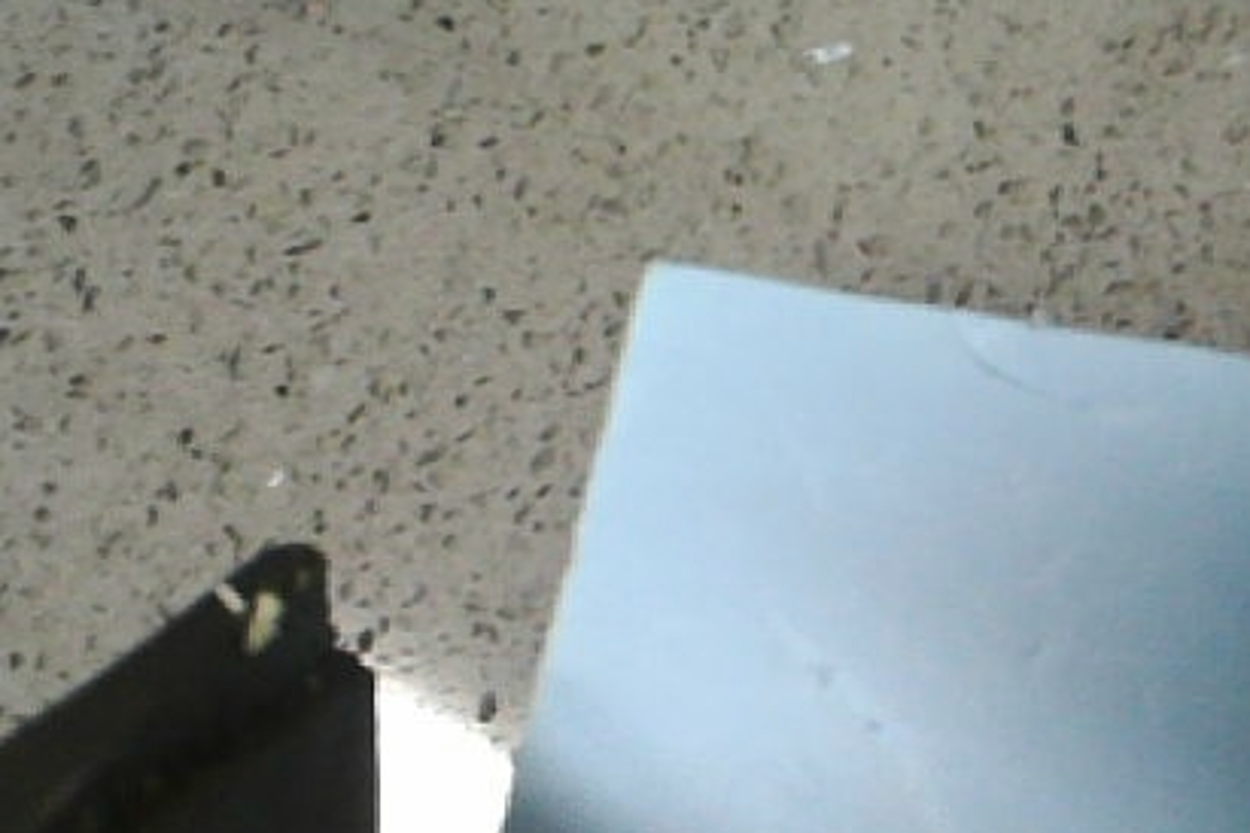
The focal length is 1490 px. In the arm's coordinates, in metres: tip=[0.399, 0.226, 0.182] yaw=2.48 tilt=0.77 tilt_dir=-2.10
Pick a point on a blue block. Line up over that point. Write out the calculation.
Blue block: pixel (932, 679)
Where the gripper would land: (861, 648)
Gap right in the image: about 0.005 m
Gap up in the image: about -0.004 m
Image right, in the arm's axes = (cos(yaw), sin(yaw)) = (cos(2.48), sin(2.48)) = (-0.789, 0.614)
Image up, in the arm's axes = (-sin(yaw), cos(yaw)) = (-0.614, -0.789)
Move = gap right * image right + gap up * image up = 0.005 * (-0.789, 0.614) + (-0.004) * (-0.614, -0.789) = (-0.001, 0.006) m
New position = tip + move = (0.399, 0.226) + (-0.001, 0.006) = (0.398, 0.232) m
Length of the move = sqrt((-0.001)^2 + 0.006^2) = 0.006 m
Lined up already (within 0.02 m)? 0.006 < 0.02, so yes
